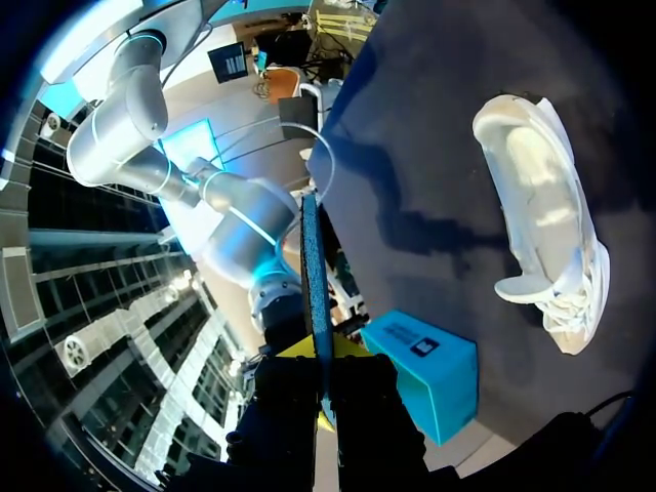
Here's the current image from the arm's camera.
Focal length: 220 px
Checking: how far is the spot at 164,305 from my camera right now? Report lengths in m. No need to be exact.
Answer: 4.22 m
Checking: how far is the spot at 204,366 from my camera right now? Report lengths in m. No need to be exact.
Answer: 4.71 m
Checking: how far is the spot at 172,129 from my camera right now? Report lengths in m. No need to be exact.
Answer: 1.58 m
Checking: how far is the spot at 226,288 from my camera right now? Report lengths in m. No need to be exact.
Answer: 2.16 m
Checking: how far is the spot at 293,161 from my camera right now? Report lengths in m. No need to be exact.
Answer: 1.98 m
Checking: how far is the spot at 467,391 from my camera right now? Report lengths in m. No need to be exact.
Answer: 0.35 m
